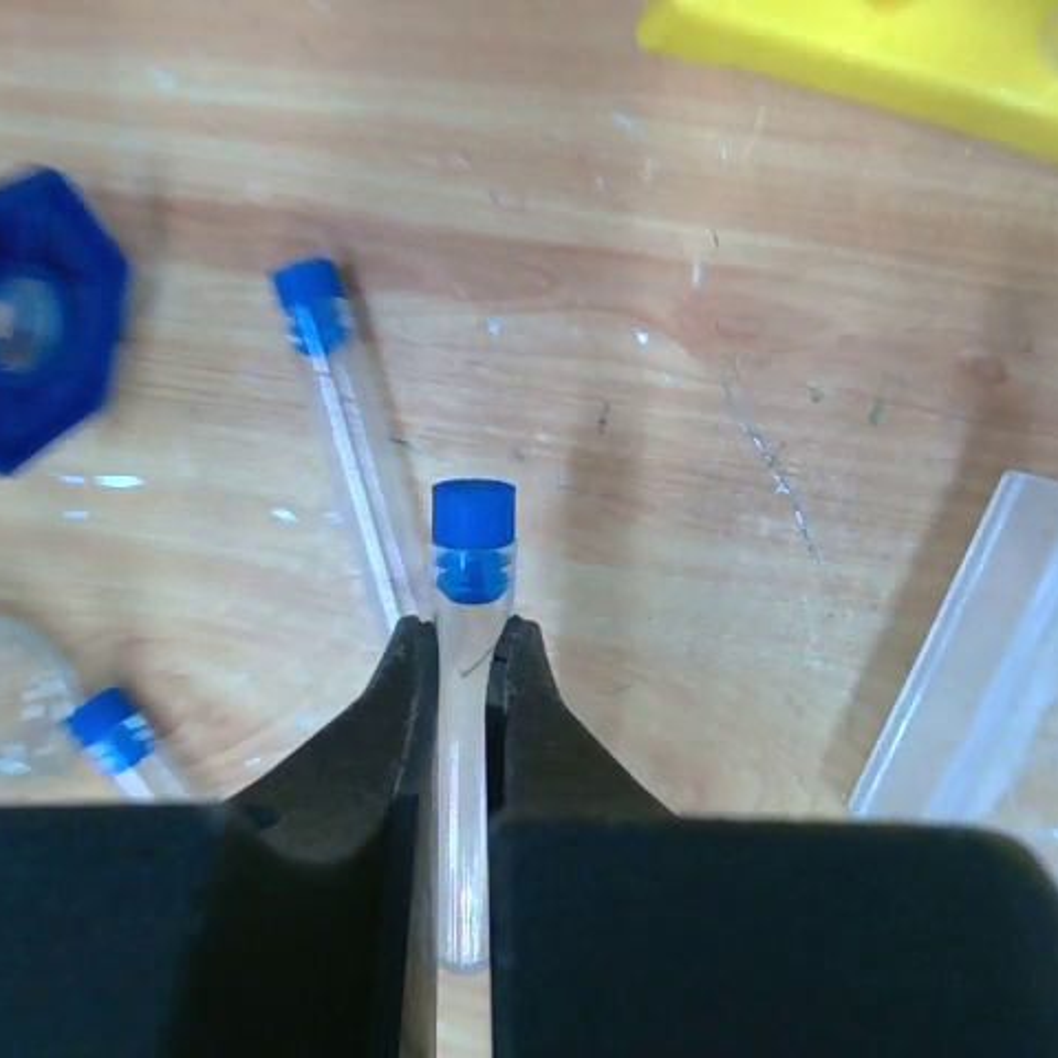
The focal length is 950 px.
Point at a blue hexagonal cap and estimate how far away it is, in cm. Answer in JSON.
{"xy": [14, 263], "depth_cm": 16.9}
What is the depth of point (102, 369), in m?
0.196
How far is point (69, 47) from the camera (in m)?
0.193
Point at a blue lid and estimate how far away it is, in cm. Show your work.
Position in the image: (474, 501)
Edges: (433, 513), (514, 513)
Apparent size = 514 - 433 = 81 px
True size ≈ 1.1 cm
Distance = focal length * true size / apparent size = 950 * 1.1 / 81 = 12.9 cm
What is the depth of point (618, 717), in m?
0.197
